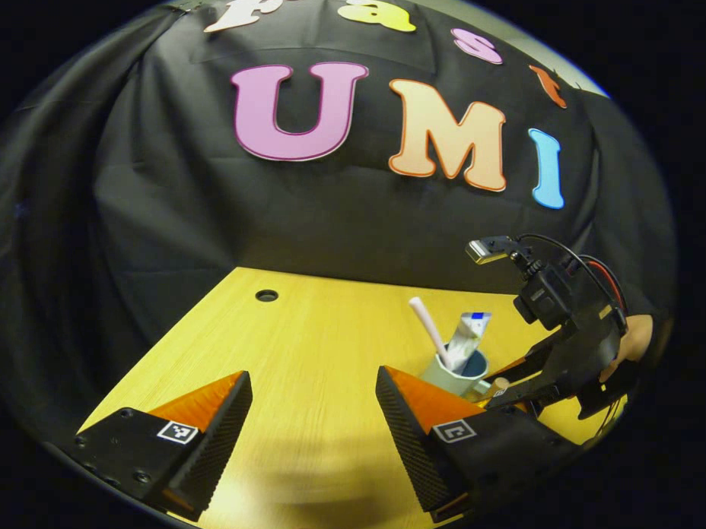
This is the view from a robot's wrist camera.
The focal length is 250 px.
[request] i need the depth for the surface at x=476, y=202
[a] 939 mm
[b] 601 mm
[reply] b
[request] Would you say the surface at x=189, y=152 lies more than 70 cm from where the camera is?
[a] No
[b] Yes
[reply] a
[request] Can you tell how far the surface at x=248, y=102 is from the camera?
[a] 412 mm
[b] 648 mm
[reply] a
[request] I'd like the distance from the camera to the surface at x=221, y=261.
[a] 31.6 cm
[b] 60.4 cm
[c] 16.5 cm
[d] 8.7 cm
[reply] b
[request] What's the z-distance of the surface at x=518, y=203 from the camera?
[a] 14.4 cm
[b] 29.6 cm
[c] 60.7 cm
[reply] c
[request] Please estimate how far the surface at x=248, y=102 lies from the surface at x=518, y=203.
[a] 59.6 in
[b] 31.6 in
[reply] b
